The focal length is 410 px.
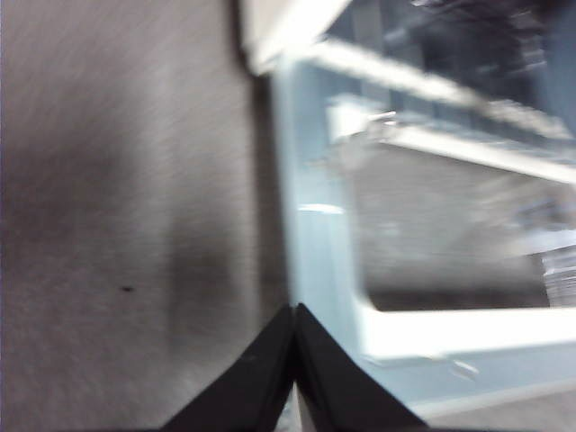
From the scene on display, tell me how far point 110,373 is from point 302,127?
131mm

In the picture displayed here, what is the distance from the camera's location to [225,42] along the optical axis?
23.9 cm

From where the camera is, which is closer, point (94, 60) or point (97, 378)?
point (97, 378)

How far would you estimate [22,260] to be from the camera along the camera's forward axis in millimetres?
158

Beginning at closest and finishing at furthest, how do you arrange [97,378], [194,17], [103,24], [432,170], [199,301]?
[97,378] < [199,301] < [103,24] < [194,17] < [432,170]

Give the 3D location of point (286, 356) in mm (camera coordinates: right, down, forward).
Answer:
(-2, 34, 100)

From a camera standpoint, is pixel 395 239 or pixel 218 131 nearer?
pixel 218 131

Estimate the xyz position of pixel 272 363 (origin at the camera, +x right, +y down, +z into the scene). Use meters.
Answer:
(-0.005, 0.031, 0.087)

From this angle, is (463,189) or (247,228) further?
(463,189)

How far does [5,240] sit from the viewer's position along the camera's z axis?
0.518 feet

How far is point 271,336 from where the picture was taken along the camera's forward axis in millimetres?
100

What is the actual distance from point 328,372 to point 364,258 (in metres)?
0.161

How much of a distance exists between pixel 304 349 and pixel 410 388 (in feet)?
0.331

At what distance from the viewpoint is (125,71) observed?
20.3 cm

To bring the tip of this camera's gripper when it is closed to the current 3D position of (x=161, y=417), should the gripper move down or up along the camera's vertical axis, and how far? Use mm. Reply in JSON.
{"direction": "down", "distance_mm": 51}

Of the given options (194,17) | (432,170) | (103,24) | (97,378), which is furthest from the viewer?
(432,170)

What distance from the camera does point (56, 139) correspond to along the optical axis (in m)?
0.178

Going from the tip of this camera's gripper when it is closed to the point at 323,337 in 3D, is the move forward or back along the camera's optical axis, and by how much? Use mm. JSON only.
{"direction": "back", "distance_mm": 26}

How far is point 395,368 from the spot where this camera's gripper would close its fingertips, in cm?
7.2

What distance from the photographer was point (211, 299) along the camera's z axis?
7.42 inches

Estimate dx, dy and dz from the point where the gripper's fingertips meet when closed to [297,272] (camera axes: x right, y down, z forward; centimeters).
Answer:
(0.0, -0.7, 4.2)

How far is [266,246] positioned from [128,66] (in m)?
0.114

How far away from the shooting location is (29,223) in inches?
6.42

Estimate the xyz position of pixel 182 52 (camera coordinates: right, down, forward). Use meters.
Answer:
(-0.061, -0.089, 0.223)

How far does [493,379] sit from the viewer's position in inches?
7.74

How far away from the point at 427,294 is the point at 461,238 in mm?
57

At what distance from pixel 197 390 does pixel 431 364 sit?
103 mm
